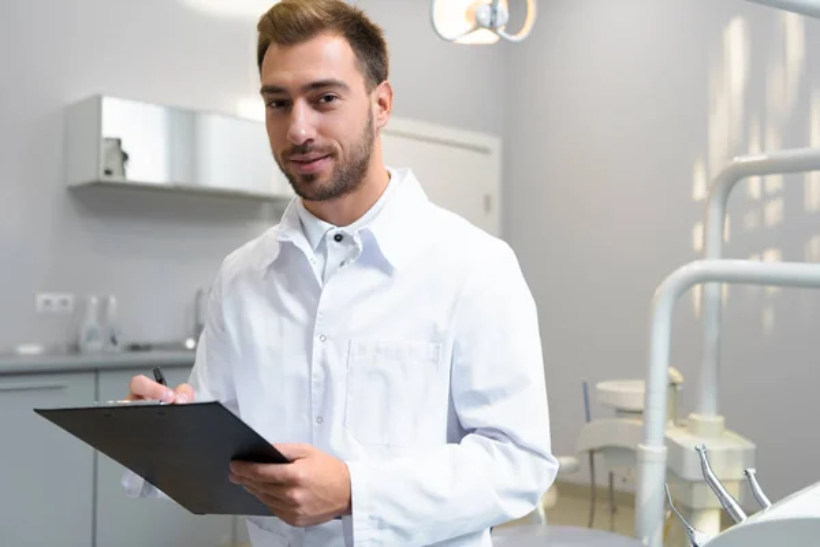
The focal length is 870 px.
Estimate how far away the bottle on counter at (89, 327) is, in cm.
377.0
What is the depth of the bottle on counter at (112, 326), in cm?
385.0
